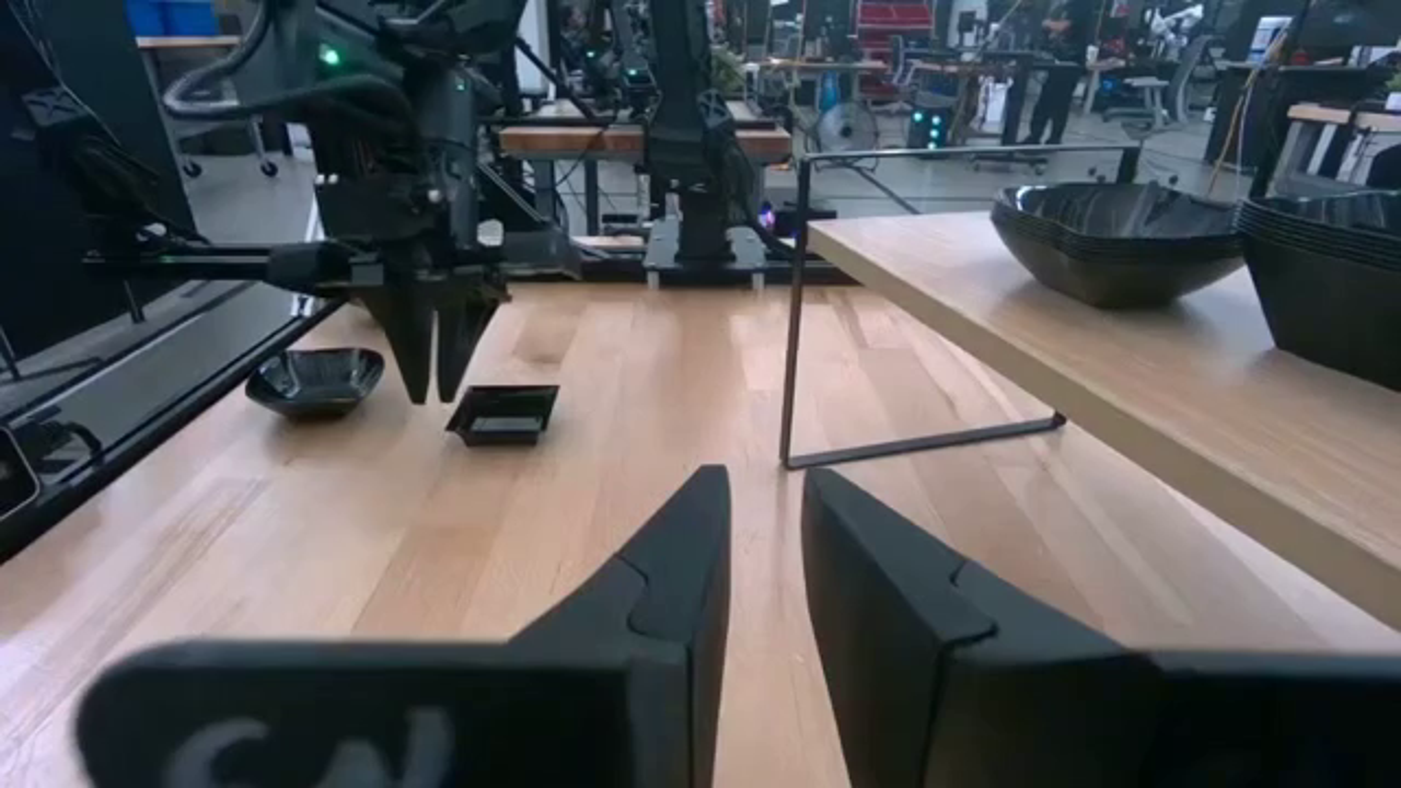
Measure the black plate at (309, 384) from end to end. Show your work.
True size ≈ 9.0 cm
Edges: (248, 383), (377, 383)
Apparent size = 377 - 248 = 129 px
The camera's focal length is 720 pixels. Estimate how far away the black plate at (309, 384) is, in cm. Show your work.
Depth = focal length × true size / apparent size = 720 × 9.0 / 129 = 50.2 cm
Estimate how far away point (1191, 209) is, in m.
0.265
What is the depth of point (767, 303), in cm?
74.8
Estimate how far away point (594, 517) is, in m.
0.419
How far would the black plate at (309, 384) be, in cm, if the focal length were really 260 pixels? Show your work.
Depth = focal length × true size / apparent size = 260 × 9.0 / 129 = 18.1 cm
